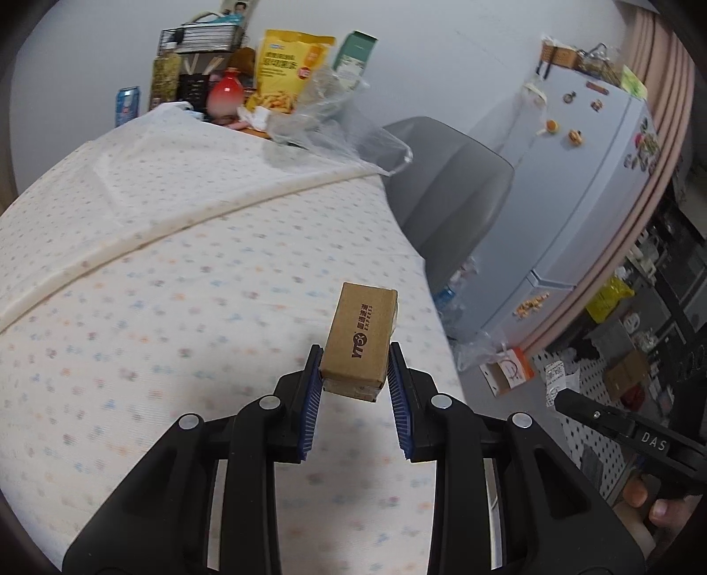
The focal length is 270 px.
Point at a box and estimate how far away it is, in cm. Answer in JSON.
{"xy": [354, 362], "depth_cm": 10.3}
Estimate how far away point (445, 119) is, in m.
0.913
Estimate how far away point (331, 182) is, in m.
0.432
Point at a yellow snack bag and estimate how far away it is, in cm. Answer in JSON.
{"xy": [288, 59], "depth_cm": 52.1}
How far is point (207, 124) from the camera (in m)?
0.388
